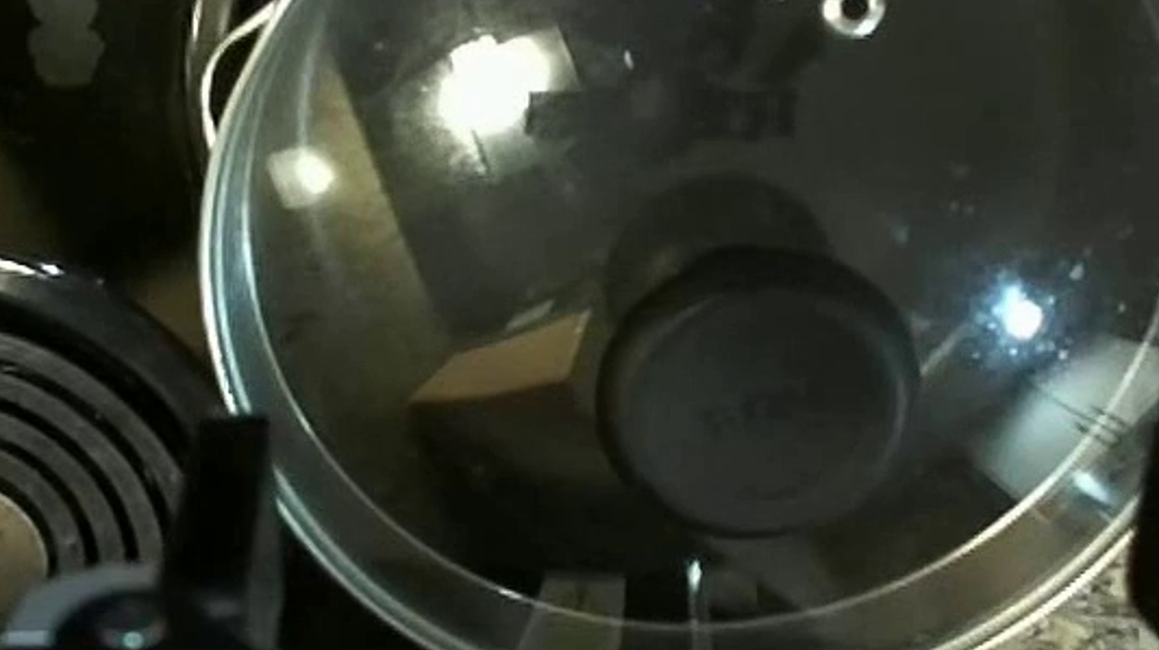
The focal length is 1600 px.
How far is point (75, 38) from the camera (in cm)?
40.7
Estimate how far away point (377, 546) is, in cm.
35.5
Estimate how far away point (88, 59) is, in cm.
41.0
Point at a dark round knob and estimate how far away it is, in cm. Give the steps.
Location: (762, 368)
Edge pixels: (686, 523), (825, 257)
Size in pixels = √((825 - 686)² + (523 - 257)²) = 300 px
Physical size ≈ 5.0 cm
Depth = focal length × physical size / size in pixels = 1600 × 5.0 / 300 = 26.7 cm
